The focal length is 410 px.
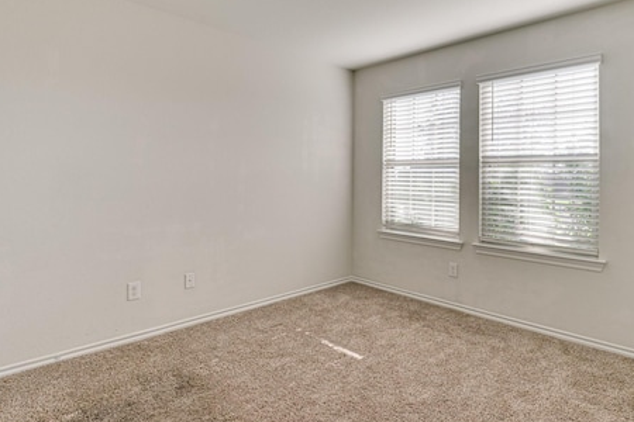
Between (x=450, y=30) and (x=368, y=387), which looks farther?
(x=450, y=30)

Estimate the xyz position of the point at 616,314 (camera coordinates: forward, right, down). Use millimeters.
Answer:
(2822, 2100, 717)

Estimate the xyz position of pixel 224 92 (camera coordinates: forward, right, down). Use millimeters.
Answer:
(3550, -793, -1044)

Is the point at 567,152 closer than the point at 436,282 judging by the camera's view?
Yes

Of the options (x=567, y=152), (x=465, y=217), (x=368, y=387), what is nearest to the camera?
(x=368, y=387)

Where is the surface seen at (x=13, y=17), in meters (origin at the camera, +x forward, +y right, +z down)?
(2.53, -1.84, -1.19)

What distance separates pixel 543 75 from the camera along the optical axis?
10.1 ft

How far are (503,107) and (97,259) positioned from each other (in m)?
3.35

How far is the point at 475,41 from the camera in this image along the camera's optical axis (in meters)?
3.47

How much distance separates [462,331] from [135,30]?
3.38 metres

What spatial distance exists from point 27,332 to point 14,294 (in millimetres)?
257

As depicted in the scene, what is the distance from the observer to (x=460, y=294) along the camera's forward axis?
3747 millimetres

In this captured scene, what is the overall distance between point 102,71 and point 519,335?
3.63 meters

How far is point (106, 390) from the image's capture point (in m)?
2.49

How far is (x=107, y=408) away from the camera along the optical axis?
7.56ft

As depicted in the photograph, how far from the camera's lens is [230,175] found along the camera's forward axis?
3.65m

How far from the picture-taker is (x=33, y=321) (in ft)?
9.09

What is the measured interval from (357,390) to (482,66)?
2781 millimetres

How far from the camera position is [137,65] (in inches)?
120

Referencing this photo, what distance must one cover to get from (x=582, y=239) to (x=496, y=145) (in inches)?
39.0

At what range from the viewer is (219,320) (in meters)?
3.60

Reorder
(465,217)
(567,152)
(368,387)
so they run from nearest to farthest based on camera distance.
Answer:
(368,387)
(567,152)
(465,217)
